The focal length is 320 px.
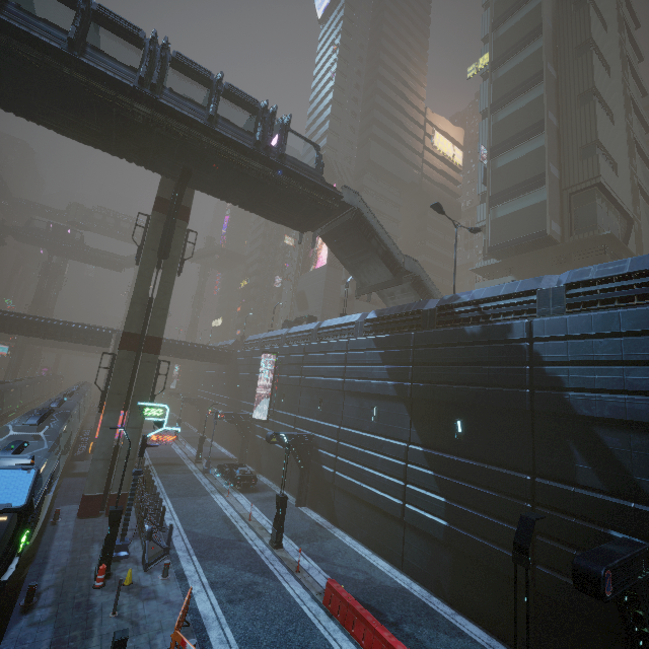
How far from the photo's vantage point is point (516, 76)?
118 ft

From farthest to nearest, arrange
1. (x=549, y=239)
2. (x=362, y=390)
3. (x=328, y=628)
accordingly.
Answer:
(x=549, y=239)
(x=362, y=390)
(x=328, y=628)

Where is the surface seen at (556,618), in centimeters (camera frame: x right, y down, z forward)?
(765, 969, 1071)

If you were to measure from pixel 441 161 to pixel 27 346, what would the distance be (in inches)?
3499

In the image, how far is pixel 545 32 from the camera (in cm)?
3381

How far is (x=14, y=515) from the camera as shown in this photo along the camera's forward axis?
10.6 m

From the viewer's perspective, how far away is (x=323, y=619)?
39.0 ft

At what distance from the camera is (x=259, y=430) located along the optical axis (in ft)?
105

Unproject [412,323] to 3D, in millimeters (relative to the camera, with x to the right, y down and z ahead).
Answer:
(5111, -30, 18906)

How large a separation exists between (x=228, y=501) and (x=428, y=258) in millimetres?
52347

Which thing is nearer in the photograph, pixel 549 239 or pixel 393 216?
pixel 549 239

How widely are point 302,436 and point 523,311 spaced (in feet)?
53.6

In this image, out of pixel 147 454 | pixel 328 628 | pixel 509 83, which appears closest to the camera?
pixel 328 628

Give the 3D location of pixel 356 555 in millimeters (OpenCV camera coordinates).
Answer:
(1667, 12042, 16938)

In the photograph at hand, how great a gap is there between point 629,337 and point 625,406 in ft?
7.30

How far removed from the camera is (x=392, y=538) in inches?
656

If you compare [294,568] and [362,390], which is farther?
[362,390]

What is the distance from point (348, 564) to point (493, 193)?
36689mm

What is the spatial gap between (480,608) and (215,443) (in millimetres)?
35426

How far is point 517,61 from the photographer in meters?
36.2

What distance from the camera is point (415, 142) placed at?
59000 mm

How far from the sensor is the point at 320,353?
85.3 feet

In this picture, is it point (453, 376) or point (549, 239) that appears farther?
point (549, 239)
